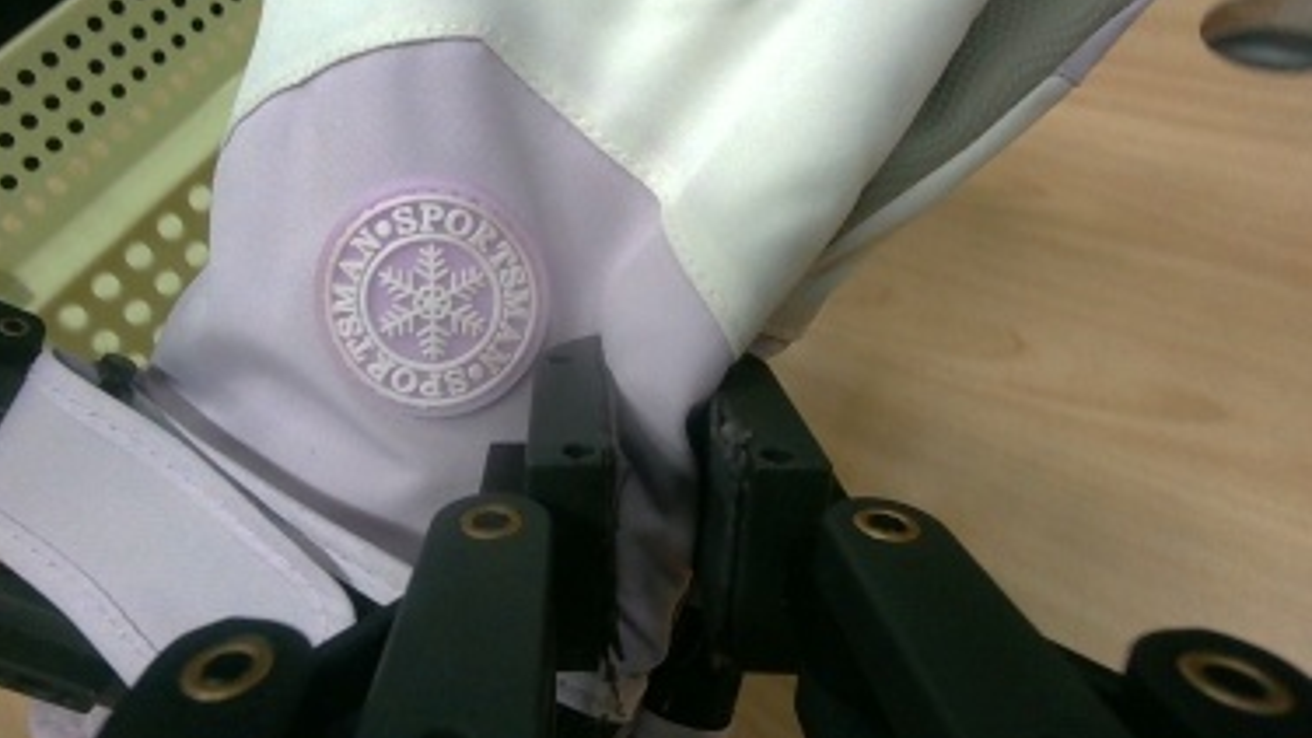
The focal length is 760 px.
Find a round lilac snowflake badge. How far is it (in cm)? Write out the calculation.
Position in the image: (428, 302)
Edges: (432, 194), (432, 414)
Span in pixels = 414 − 194 = 220 px
Actual span ≈ 2.9 cm
Distance from the camera = focal length × actual span / span in pixels = 760 × 2.9 / 220 = 10.0 cm
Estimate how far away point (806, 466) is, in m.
0.077
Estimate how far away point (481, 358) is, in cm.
9.9
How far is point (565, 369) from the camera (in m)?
0.095
